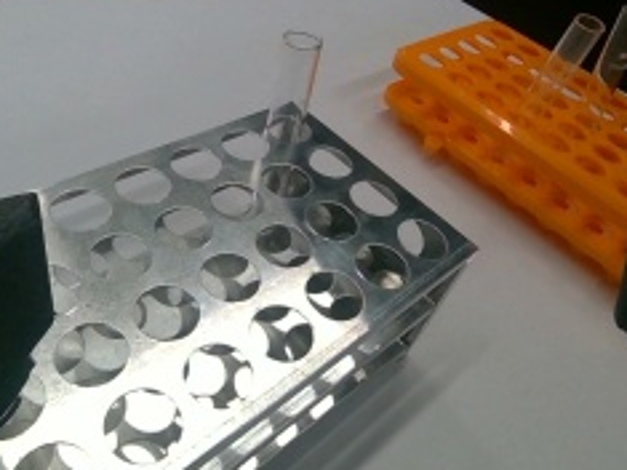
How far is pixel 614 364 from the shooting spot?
0.974ft

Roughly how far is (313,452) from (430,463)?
4.8 centimetres

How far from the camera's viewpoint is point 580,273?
0.34 meters

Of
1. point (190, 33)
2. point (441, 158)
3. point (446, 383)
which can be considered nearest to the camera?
point (446, 383)

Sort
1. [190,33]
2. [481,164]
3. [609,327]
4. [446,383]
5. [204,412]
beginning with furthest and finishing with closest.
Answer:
[190,33] → [481,164] → [609,327] → [446,383] → [204,412]

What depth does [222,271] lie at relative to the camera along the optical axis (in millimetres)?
179

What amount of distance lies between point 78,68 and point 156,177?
19.6cm

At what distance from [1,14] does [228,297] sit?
319 millimetres

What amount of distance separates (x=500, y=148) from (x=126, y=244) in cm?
25.7

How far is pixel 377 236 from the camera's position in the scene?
0.20 metres

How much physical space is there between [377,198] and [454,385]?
0.311 feet

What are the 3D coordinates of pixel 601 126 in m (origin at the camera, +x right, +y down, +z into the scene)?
(0.173, -0.066, 0.358)

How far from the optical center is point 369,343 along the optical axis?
0.20 metres

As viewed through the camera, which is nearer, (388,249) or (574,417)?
(388,249)

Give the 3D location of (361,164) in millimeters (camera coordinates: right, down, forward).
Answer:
(19, -29, 233)

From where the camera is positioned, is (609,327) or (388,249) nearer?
(388,249)

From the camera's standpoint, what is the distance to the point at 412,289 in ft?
0.64

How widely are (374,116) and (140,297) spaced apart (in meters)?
0.27

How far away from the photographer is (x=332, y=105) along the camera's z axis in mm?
393

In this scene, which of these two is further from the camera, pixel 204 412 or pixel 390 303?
pixel 390 303

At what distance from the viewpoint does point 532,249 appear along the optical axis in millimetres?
341

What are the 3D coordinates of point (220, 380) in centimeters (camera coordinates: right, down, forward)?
(-2.5, 3.9, 15.6)

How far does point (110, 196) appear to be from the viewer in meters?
0.19
